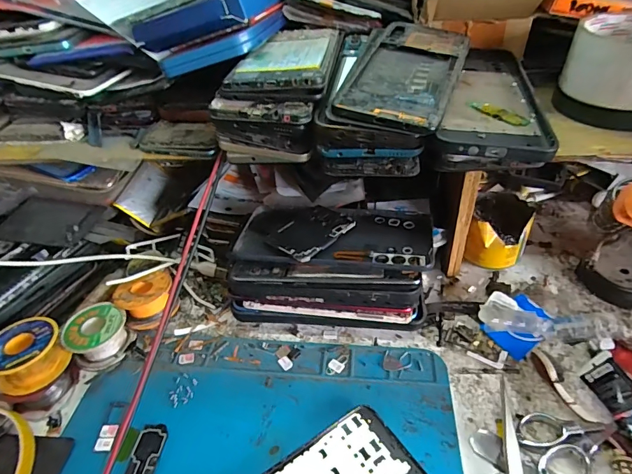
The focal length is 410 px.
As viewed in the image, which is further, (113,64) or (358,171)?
(113,64)

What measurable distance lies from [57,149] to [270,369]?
27.9cm

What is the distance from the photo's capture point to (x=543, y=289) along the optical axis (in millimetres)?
395

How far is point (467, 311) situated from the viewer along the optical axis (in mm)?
375

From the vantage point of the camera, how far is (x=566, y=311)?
0.372 m

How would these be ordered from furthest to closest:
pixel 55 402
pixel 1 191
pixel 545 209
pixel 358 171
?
pixel 545 209, pixel 1 191, pixel 55 402, pixel 358 171

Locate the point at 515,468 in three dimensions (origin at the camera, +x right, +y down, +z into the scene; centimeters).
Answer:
(13.1, 15.2, 26.6)

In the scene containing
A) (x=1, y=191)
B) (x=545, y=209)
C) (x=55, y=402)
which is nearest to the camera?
(x=55, y=402)

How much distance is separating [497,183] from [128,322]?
1.506ft

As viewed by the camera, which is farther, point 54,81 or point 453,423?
point 54,81

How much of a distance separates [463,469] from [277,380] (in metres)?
0.152

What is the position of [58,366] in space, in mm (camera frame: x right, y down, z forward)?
(-213, 107, 336)

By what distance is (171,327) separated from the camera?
0.388m

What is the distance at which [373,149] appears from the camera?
0.927ft

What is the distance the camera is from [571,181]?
505 millimetres

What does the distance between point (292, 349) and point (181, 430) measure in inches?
4.21

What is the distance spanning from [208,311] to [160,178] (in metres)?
0.194

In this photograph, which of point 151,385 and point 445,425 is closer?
point 445,425

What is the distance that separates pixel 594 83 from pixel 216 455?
15.98 inches

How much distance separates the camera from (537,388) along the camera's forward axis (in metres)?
0.321

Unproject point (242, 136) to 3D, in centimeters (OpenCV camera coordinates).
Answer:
(-5.6, -7.7, 31.0)

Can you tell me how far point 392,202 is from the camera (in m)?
0.413

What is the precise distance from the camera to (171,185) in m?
0.507
